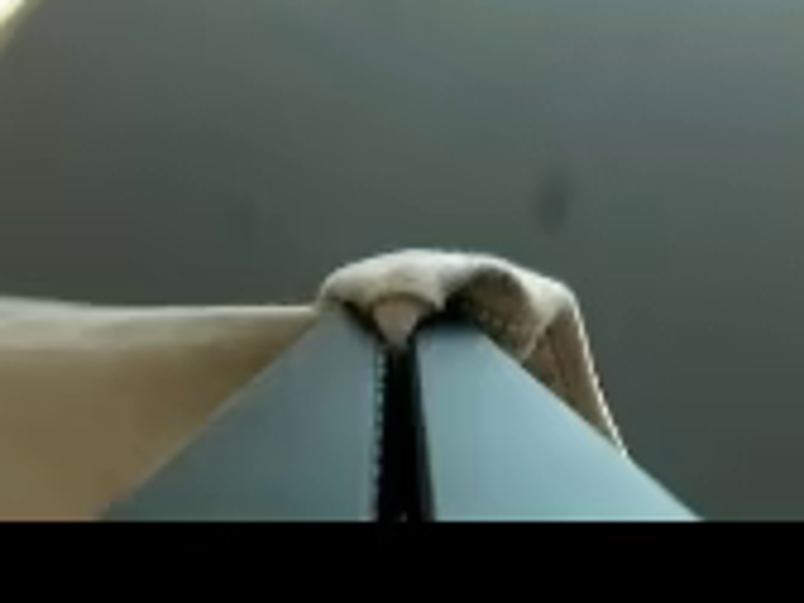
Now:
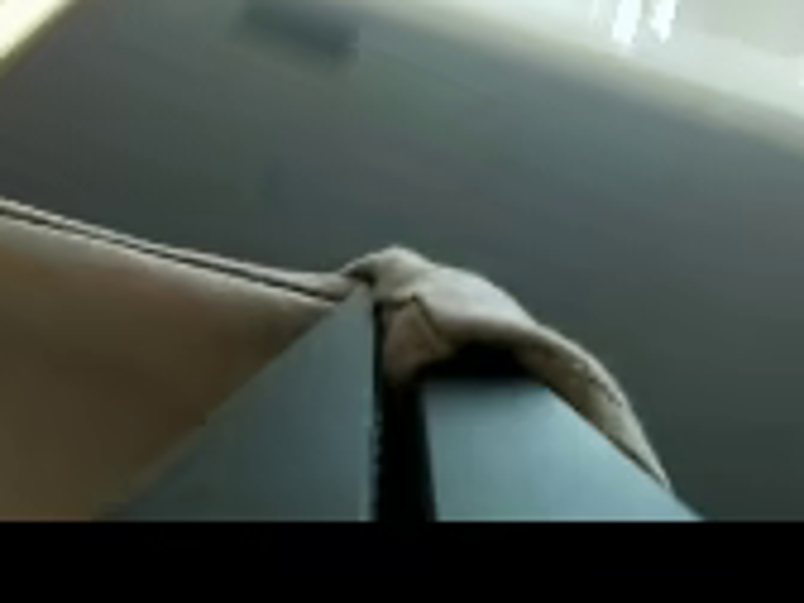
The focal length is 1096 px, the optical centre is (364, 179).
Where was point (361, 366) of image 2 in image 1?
on the gripper
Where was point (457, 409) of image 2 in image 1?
on the gripper
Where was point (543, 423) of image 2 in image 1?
on the gripper
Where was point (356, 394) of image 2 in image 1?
on the gripper
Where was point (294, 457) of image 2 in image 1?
on the gripper
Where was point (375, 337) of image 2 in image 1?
on the gripper
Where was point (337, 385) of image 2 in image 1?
on the gripper
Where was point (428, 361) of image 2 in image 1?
on the gripper
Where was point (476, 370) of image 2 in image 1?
on the gripper
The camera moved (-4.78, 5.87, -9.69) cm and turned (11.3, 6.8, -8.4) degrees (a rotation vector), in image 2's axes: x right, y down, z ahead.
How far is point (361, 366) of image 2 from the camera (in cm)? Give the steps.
In image 1: it moves with the camera, so can't triangulate
Depth by eye ≈ 13.3 cm
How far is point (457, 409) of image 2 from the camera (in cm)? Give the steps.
In image 1: it moves with the camera, so can't triangulate
Depth by eye ≈ 12.2 cm
